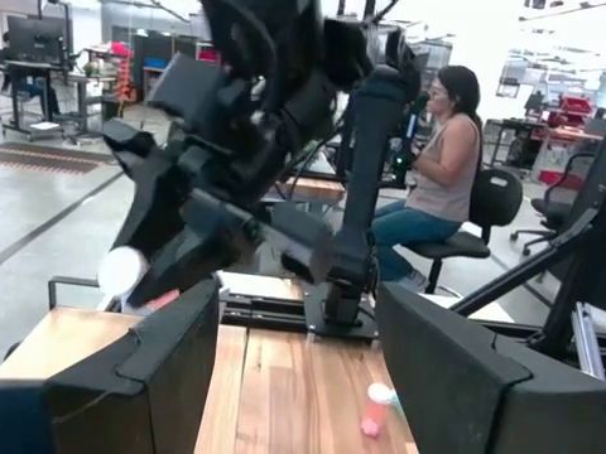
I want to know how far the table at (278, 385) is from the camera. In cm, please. 55.5 cm
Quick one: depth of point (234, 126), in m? 0.276 m
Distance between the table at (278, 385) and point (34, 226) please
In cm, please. 290.9 cm
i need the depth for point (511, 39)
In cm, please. 494.9 cm
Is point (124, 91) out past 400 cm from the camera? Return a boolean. True
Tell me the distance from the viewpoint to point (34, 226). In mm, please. 2757 mm
